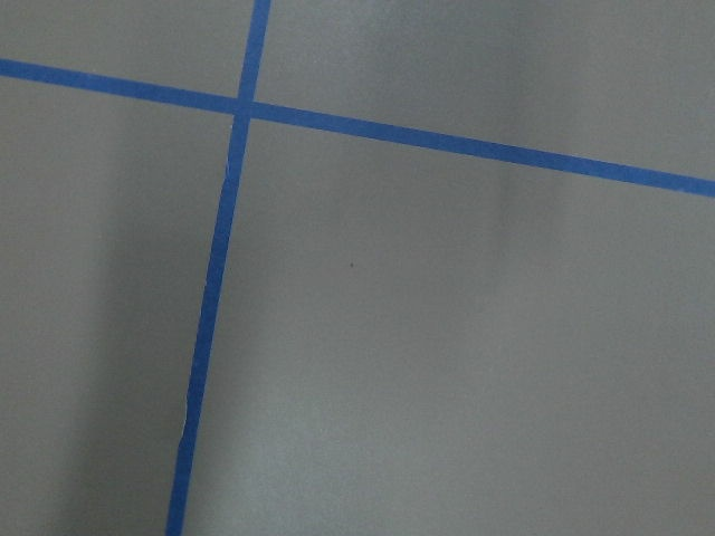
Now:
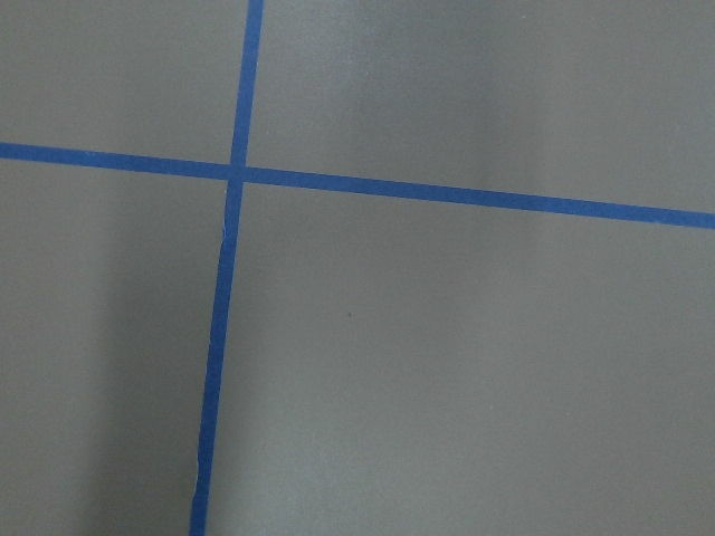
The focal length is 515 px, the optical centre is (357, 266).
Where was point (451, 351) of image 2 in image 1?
[456, 310]
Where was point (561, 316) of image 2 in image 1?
[574, 283]
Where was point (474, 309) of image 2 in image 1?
[483, 269]
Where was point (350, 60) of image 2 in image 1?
out of view
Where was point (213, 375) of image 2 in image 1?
[208, 318]
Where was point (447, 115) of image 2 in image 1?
[471, 61]
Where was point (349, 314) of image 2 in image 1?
[352, 264]
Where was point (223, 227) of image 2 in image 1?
[227, 164]
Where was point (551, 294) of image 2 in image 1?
[565, 258]
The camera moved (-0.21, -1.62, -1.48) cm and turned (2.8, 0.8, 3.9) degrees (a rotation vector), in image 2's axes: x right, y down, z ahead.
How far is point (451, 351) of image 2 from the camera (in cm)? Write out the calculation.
Match in image 1: (456, 310)
Lens distortion: small
Without the rotation = (456, 310) rotated by (-2.8, -0.8, -3.9) degrees = (453, 329)
Parallax in y = 329 − 351 = -22 px
Pixels from centre = 329 − 266 = 63 px
Depth = (focal length × move down − pixels from centre × move ahead) ÷ parallax = (515 × (-1.62) − 63 × (-1.48)) ÷ (-22) = (-834.3 − (-93.24)) ÷ (-22) = -741.06 ÷ (-22) = 33.7 cm
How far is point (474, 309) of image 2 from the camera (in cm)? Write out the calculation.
Match in image 1: (483, 269)
Lens distortion: small
Without the rotation = (483, 269) rotated by (-2.8, -0.8, -3.9) degrees = (476, 286)
Parallax in y = 286 − 309 = -23 px
Pixels from centre = 286 − 266 = 20 px
Depth = (focal length × move down − pixels from centre × move ahead) ÷ parallax = (515 × (-1.62) − 20 × (-1.48)) ÷ (-23) = (-834.3 − (-29.6)) ÷ (-23) = -804.7 ÷ (-23) = 35.0 cm
